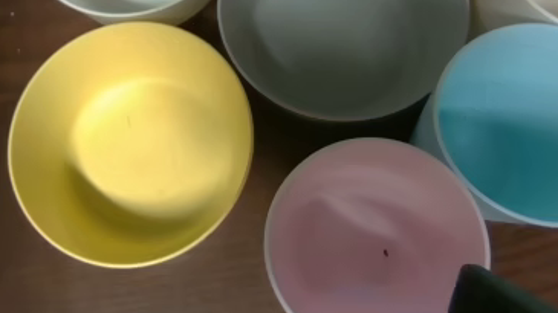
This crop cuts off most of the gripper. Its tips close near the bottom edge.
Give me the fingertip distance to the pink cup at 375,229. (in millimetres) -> Approximately 177 millimeters
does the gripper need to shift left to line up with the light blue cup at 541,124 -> No
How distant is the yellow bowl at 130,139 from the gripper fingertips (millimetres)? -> Approximately 190 millimeters
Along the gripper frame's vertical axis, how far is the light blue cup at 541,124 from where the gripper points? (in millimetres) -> Down: 26 millimeters
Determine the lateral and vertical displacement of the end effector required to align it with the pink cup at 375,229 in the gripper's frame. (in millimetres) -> Right: 84 millimeters; down: 82 millimeters
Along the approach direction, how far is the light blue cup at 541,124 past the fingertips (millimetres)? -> Approximately 138 millimeters
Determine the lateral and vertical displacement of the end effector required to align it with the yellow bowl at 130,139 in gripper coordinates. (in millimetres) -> Left: 44 millimeters; down: 55 millimeters
